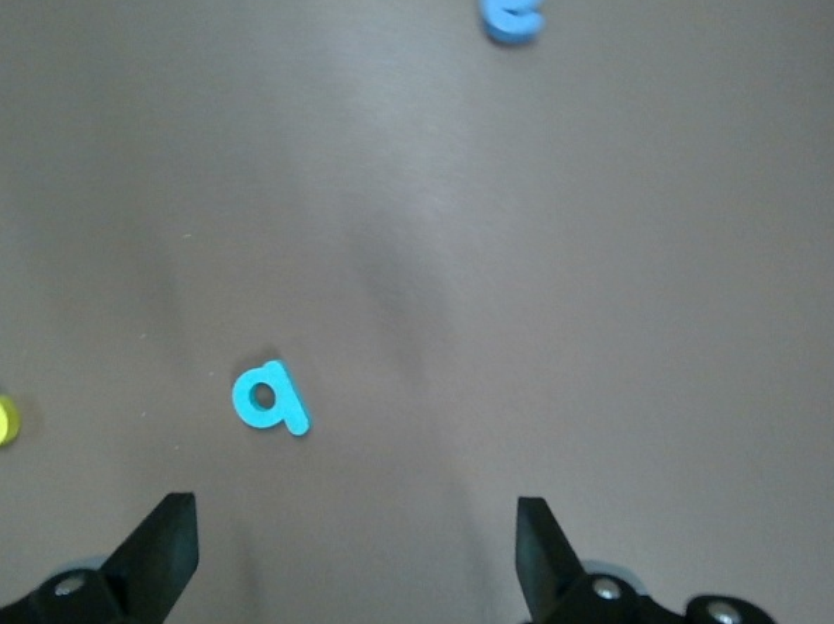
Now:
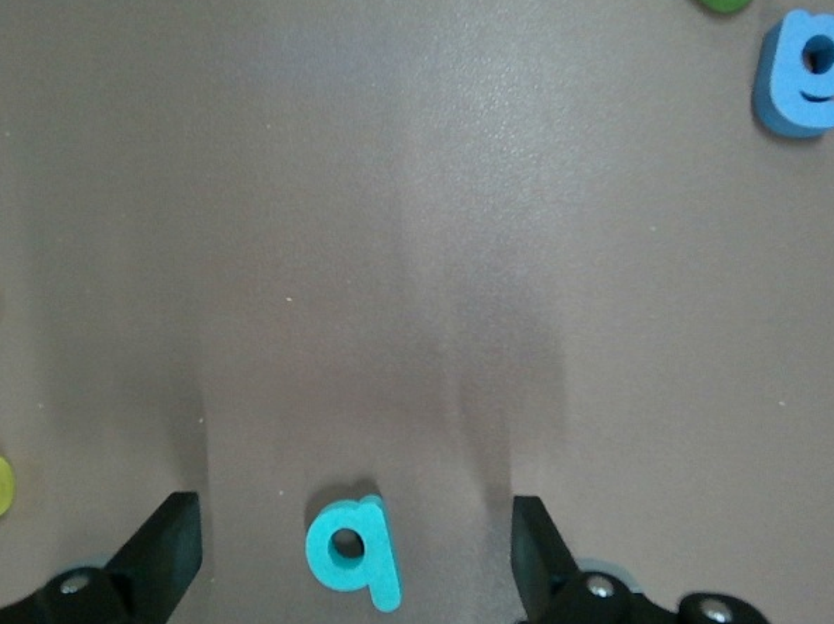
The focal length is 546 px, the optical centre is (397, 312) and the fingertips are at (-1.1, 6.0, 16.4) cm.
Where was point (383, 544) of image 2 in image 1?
[287, 388]
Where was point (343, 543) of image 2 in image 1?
[262, 397]
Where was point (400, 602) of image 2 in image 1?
[308, 425]
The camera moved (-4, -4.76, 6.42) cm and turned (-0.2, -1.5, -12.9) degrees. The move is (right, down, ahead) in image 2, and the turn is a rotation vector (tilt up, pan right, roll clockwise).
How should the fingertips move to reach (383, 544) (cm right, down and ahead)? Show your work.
In image 1: (287, 388)
Lens distortion: small
Corrected for the turn = (287, 388) rotated by (0.2, 1.5, 12.9) degrees = (288, 361)
Shift in y = 361 - 544 = -183 px
Pixels from centre = 361 - 312 = 49 px
Depth = (focal length · move down - pixels from centre · move ahead) / shift = (546 · (-4.76) - 49 · 6.42) / (-183) = (-2598.96 - 314.58) / (-183) = -2913.54 / (-183) = 15.9 cm
Right of the camera = (x - centre x) · depth / focal length = (383 - 397) · 15.9 / 546 = -0.4 cm
Down from the camera = (y - centre y) · depth / focal length = (544 - 312) · 15.9 / 546 = 6.8 cm
From the fingertips = (right, down, depth) - fingertips = (-0.4, 6.8, 15.9) - (-1.1, 6.0, 16.4) = (0.7, 0.8, -0.5) cm
Between the fingers? yes
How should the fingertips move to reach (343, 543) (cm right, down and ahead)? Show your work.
In image 1: (262, 397)
Lens distortion: small
Corrected for the turn = (262, 397) rotated by (0.2, 1.5, 12.9) degrees = (262, 364)
Shift in y = 364 - 543 = -179 px
Pixels from centre = 364 - 312 = 52 px
Depth = (focal length · move down - pixels from centre · move ahead) / shift = (546 · (-4.76) - 52 · 6.42) / (-179) = (-2598.96 - 333.84) / (-179) = -2932.8 / (-179) = 16.4 cm
Right of the camera = (x - centre x) · depth / focal length = (343 - 397) · 16.4 / 546 = -1.6 cm
Down from the camera = (y - centre y) · depth / focal length = (543 - 312) · 16.4 / 546 = 6.9 cm
From the fingertips = (right, down, depth) - fingertips = (-1.6, 6.9, 16.4) - (-1.1, 6.0, 16.4) = (-0.5, 0.9, 0.0) cm
Between the fingers? yes
